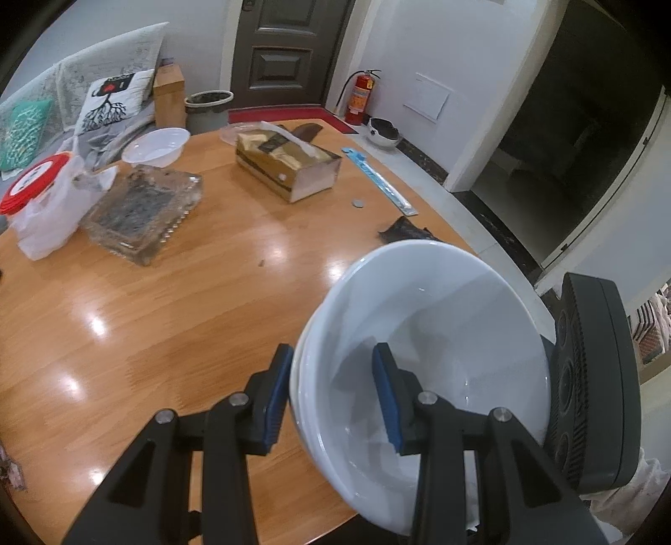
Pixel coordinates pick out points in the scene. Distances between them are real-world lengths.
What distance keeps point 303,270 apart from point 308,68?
6.973 ft

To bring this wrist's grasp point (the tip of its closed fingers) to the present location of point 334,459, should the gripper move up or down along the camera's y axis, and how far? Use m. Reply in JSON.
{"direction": "down", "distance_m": 0.020}

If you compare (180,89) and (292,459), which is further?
(180,89)

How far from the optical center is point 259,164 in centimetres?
35.9

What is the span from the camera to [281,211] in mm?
361

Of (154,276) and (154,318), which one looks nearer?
(154,318)

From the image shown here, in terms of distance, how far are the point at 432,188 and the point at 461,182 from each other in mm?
244

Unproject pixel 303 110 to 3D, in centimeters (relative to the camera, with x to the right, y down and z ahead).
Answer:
(-25.2, -142.5, 176.5)

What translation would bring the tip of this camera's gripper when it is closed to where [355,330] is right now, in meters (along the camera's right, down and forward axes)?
(0.011, -0.010, 0.001)

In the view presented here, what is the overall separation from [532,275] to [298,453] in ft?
5.471

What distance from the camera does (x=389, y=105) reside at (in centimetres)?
155.5

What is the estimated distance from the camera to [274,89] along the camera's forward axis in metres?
1.563

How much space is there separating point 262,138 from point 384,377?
39.5cm

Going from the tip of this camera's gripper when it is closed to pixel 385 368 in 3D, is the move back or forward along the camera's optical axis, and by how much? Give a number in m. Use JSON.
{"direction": "back", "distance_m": 0.035}

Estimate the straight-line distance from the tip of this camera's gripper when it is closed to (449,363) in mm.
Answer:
80

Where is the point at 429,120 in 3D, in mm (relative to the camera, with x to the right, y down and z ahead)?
(630, -1084, 1375)

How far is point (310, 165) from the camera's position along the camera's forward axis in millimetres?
335

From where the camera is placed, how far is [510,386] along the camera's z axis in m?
0.123

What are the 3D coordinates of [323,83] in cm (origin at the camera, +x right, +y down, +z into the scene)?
(-9.7, -172.0, 171.9)

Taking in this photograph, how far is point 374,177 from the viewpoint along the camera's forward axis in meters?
0.470

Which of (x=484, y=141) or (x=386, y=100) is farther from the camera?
(x=386, y=100)

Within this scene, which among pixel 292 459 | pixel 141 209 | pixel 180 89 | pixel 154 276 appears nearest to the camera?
pixel 292 459

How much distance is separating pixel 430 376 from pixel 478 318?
0.048 meters

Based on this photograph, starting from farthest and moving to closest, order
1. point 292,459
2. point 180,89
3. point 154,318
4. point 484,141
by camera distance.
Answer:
1. point 484,141
2. point 180,89
3. point 154,318
4. point 292,459

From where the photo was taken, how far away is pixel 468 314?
5.75 inches

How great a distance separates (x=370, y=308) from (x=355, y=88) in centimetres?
205.4

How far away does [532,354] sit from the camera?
11.8 cm
